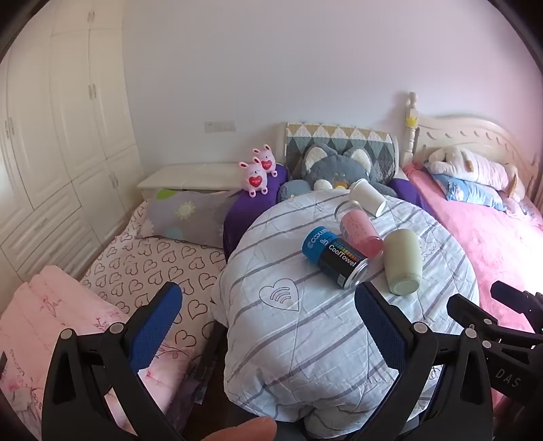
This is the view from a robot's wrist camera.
Input: Depth to the pink cup at (360, 236), please. [meters] Format: JSON
Output: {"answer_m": 0.348}
Input: If I'm looking through this camera, how far away is the heart-print sheet at (153, 268)? [meters] Format: JSON
Output: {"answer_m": 0.945}
Input: Can you tell if the spot at pixel (302, 349) is more than 0.1 m away from the camera? Format: JSON
Output: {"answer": true}
Input: Compare the spot at pixel (372, 277) with the spot at pixel (286, 250): which one is closer to the camera? Format: JSON
Output: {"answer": "spot at pixel (372, 277)"}
Input: How far is the pink cup at (360, 236) away from the heart-print sheet at (153, 268)? [meters] Format: JSON
Output: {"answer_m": 0.980}
Input: What depth does the camera see the white cup at (368, 197) at? [meters] Format: JSON
Output: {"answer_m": 0.478}
Input: Between the spot at pixel (116, 116) and the spot at pixel (383, 69), which is at greater depth? Format: JSON
Output: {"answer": "spot at pixel (116, 116)"}
Input: How far into the scene is the spot at pixel (229, 58), counting from the camera? [meters] Format: JSON
Output: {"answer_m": 1.065}
